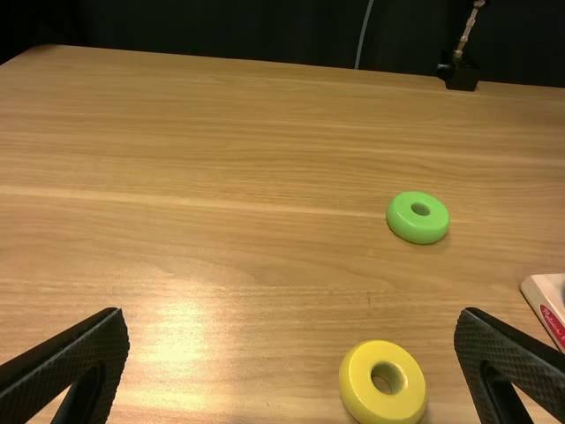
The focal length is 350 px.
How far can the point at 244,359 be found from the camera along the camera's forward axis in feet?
0.691

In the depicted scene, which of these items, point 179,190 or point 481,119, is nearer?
point 179,190

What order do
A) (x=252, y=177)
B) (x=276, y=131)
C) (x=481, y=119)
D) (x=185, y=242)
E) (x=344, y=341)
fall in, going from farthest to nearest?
(x=481, y=119) > (x=276, y=131) > (x=252, y=177) > (x=185, y=242) > (x=344, y=341)

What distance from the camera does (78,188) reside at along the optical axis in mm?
312

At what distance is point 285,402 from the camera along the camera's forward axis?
0.637 ft

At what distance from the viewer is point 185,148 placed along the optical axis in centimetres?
37.0

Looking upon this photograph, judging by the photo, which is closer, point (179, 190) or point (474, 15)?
point (179, 190)

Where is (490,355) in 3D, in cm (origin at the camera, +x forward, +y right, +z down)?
(6.7, 4.0, 2.9)

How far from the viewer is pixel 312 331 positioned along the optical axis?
0.227 meters

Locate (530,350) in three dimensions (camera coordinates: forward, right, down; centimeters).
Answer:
(6.4, 4.5, 2.6)

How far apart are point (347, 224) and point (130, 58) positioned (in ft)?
1.494

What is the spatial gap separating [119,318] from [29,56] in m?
0.619

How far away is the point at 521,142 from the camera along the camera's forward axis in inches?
17.10

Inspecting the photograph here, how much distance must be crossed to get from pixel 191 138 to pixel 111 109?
120mm

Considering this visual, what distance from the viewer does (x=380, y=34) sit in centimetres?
58.0

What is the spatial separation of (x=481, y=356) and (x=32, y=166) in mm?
394

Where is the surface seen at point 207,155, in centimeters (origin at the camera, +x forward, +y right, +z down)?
(36.3, -8.2, -5.7)

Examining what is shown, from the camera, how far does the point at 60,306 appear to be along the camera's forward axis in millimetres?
227

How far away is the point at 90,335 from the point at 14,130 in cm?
41.1

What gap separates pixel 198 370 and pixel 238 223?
0.406 ft

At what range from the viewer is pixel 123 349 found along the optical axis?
8.0 centimetres

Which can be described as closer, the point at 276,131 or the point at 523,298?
the point at 523,298

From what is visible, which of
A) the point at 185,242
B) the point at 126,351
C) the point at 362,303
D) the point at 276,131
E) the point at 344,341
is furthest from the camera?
the point at 276,131
